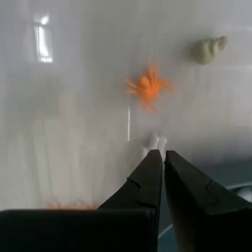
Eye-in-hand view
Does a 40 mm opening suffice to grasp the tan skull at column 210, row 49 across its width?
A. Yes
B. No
A
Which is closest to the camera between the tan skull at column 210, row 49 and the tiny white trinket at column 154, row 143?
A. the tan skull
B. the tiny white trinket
A
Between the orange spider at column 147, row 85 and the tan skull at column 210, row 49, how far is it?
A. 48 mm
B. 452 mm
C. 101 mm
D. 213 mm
A
